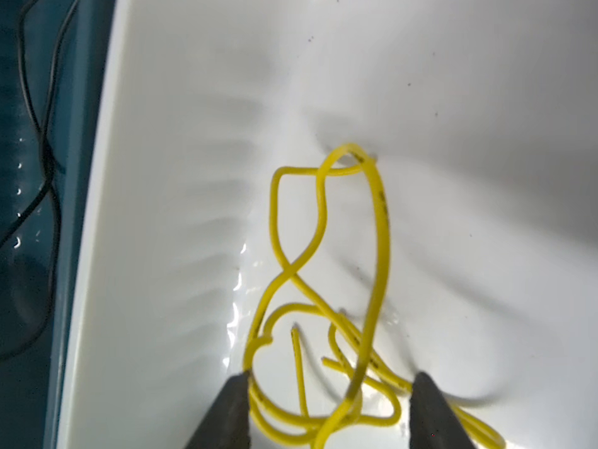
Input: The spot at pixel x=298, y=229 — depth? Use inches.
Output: Roughly 6.5 in
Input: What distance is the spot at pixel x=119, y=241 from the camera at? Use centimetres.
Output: Roughly 14.1 cm
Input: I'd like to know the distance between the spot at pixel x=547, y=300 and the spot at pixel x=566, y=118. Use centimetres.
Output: Roughly 4.9 cm
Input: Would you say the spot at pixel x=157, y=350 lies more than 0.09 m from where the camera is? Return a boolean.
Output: True
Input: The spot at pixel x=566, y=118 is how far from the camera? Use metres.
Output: Roughly 0.109 m
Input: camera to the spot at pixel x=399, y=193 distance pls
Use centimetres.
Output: Roughly 14.1 cm
